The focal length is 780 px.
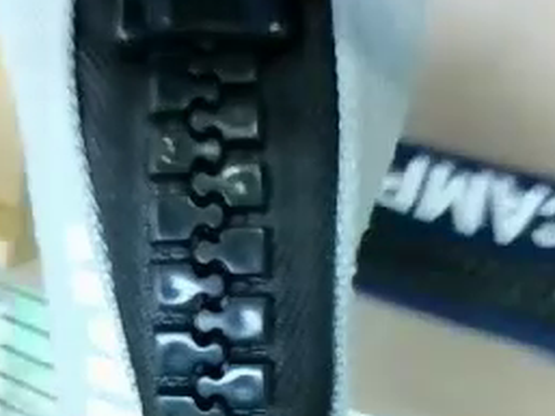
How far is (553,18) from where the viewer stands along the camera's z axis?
370 millimetres

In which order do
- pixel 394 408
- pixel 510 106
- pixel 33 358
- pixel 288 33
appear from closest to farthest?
pixel 288 33 < pixel 510 106 < pixel 394 408 < pixel 33 358

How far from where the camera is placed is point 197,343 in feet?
0.290

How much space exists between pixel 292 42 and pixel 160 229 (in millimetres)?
26

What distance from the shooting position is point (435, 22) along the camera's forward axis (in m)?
0.390

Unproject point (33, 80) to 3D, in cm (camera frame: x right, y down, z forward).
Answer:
(-3.0, -1.7, 9.5)

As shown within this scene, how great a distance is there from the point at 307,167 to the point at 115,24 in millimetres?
27

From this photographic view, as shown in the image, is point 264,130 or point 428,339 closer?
point 264,130

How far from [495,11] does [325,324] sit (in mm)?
327

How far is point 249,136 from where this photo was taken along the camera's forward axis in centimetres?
8.7

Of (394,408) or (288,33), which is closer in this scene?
(288,33)

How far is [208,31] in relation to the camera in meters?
0.086

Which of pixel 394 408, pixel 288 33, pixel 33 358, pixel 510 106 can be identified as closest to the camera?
pixel 288 33

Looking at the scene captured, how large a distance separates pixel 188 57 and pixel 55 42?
18mm

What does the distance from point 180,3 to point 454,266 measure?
274 millimetres

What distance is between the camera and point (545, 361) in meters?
0.396

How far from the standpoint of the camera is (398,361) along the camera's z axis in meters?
0.423

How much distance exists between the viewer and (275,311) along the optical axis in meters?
0.089

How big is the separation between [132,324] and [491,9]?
33.5 cm

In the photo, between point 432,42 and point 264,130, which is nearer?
point 264,130

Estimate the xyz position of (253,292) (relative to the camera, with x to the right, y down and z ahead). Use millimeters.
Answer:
(-3, 9, 88)

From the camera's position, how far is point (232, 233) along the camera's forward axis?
0.288 feet

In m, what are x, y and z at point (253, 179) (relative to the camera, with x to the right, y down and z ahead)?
(-0.003, -0.003, 0.088)
